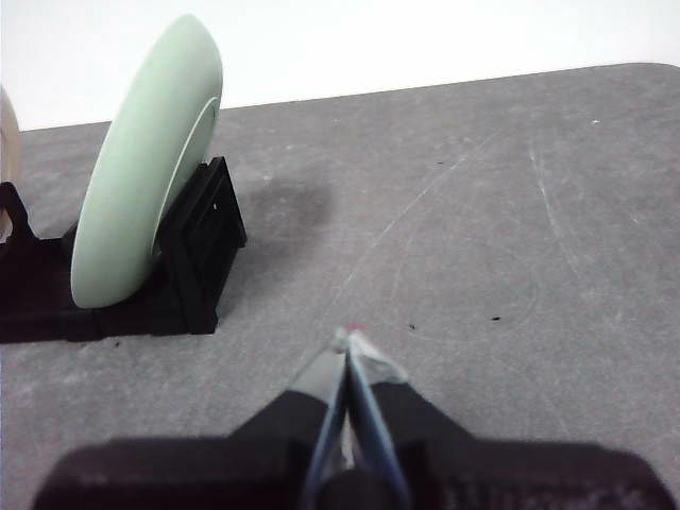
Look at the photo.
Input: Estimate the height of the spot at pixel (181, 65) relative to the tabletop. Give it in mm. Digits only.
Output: 162
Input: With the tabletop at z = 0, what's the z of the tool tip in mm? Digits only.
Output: 117
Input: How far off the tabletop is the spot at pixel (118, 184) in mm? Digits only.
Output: 123
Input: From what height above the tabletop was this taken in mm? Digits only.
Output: 213
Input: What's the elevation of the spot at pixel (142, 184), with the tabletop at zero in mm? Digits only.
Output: 119
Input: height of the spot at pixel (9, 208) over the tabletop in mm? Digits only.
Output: 56
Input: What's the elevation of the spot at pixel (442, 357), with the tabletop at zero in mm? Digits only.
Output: 0
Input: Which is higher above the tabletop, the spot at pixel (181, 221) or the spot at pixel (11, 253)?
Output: spot at pixel (181, 221)
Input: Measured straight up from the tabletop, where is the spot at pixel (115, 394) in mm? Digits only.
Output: 0
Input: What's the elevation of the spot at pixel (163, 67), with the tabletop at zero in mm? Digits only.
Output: 164
